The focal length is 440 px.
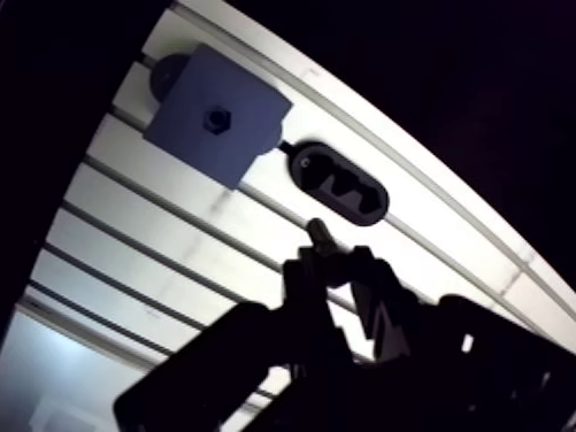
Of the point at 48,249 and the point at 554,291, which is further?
the point at 554,291

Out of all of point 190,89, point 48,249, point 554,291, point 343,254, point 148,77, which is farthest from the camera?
point 554,291

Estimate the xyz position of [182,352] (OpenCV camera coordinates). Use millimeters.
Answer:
(-27, 36, 110)

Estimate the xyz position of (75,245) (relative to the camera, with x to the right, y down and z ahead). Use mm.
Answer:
(-200, 28, 381)

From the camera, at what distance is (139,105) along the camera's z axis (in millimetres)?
340

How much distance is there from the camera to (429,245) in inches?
17.48

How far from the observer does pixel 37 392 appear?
43.3cm

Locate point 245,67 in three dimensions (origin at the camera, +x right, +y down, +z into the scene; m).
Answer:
(-0.033, -0.121, 0.343)

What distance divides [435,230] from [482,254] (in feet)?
0.25

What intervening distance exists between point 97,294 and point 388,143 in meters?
0.32

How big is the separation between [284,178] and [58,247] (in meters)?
0.22

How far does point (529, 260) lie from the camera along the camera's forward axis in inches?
18.63

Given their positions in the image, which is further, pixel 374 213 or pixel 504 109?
pixel 504 109

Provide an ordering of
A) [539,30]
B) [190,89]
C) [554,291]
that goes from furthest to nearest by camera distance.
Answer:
[539,30] > [554,291] > [190,89]

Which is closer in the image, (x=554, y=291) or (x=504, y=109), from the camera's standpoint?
(x=554, y=291)

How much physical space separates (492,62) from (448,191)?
3.781 ft

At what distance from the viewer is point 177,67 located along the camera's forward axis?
1.069 feet

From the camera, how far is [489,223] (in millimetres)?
441

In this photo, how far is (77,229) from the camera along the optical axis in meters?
0.38

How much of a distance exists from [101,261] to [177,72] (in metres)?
0.19

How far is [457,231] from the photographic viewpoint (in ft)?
1.44

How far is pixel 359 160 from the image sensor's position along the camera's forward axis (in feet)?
1.28

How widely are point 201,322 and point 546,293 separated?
43.7 cm
